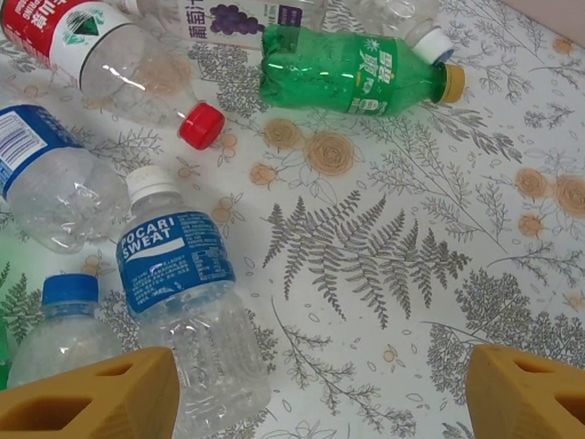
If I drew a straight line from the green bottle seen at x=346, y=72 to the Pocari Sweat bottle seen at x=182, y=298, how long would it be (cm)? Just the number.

19.0

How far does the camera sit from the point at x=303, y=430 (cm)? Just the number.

29.4

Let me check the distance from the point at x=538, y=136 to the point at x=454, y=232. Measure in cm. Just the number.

13.1

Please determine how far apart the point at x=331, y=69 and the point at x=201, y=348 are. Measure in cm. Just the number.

20.6

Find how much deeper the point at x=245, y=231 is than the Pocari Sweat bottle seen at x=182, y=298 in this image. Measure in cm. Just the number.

7.5

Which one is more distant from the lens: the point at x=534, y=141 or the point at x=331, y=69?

point at x=534, y=141

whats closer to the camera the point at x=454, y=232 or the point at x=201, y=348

point at x=201, y=348

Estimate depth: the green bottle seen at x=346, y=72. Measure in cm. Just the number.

31.8

